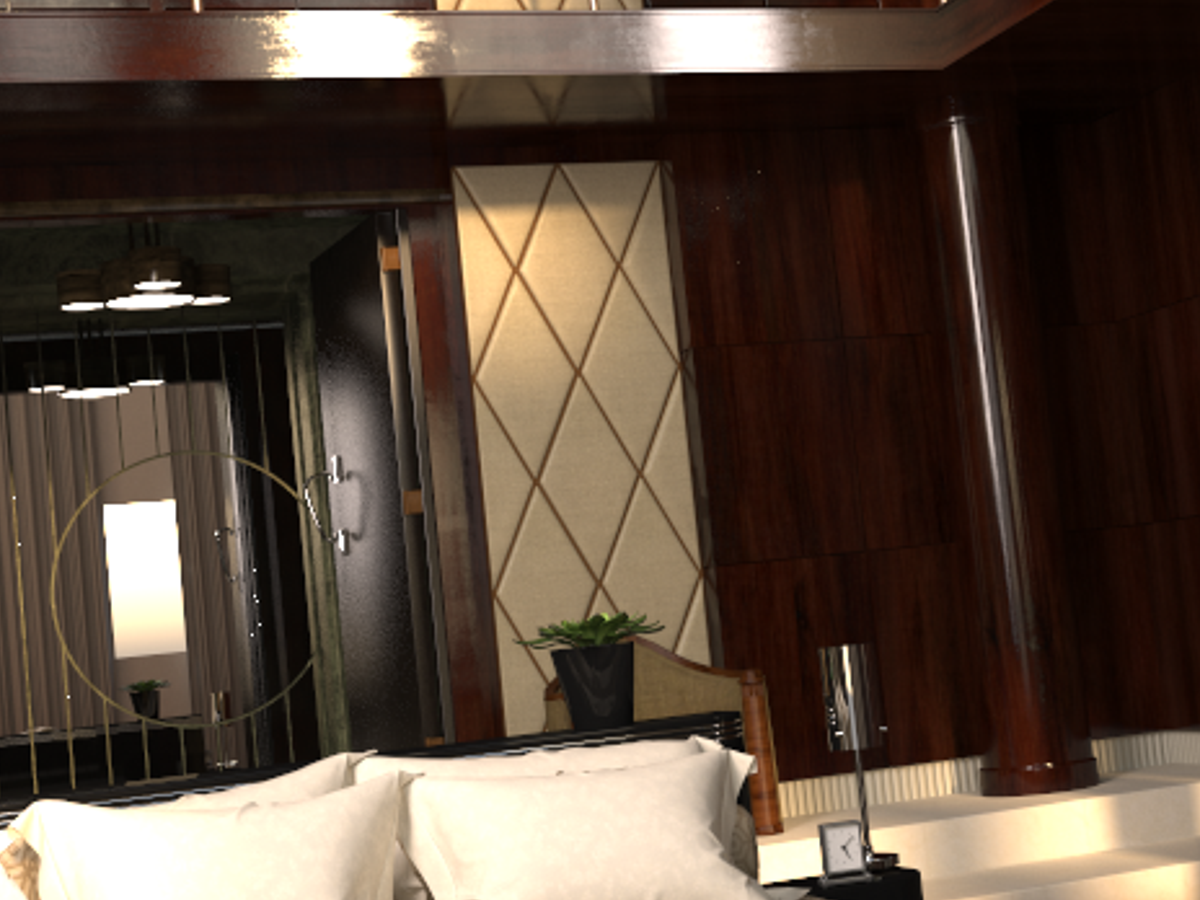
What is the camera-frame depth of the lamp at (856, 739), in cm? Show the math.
Opposite edges: (842, 644), (872, 870)
Real size across the view ≈ 39.8 cm
Apparent size = √((872 − 842)² + (870 − 644)²) = 228 px
Focal length ≈ 2290 px
Depth = focal length × real size / apparent size = 2290 × 39.8 / 228 = 399.7 cm
